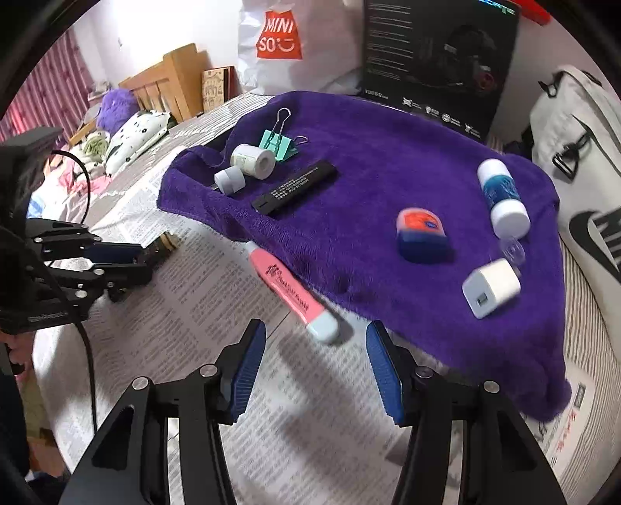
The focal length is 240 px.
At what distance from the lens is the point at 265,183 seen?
0.667 ft

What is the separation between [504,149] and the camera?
24.9 centimetres

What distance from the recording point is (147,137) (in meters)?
0.780

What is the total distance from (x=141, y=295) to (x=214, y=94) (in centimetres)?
75.5

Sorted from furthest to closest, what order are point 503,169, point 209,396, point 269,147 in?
point 269,147 > point 503,169 > point 209,396

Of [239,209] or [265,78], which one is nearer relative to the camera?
[239,209]

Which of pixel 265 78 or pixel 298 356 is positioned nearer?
pixel 298 356

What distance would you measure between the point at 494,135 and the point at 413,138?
0.218 m

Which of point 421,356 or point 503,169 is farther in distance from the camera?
point 503,169

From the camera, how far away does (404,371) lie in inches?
3.02

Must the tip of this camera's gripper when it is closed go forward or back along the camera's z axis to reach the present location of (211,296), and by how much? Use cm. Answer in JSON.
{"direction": "forward", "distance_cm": 2.5}

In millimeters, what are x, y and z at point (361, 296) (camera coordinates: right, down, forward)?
(24, 17, 122)

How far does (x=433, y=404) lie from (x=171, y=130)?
78.8 centimetres

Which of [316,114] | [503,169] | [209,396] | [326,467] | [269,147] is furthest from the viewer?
[316,114]

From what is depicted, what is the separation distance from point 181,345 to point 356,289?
119mm

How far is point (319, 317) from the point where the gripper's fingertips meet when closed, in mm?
7

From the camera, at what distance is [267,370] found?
0.127 metres

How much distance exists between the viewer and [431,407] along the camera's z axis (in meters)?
0.057

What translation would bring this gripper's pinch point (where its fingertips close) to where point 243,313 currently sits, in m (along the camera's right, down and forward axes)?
(-0.047, -0.005, 0.017)

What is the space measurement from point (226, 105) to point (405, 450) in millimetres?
521

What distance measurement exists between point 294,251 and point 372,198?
0.092 m

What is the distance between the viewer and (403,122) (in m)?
0.218

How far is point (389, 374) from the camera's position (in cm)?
7.9

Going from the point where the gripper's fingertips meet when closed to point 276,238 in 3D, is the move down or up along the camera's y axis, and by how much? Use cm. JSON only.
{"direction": "up", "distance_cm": 5.1}

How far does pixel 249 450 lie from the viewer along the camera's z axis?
0.100 meters

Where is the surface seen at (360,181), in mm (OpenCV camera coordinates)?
(39, -73, 198)

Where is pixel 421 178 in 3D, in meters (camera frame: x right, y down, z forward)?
(0.100, -0.081, 0.199)
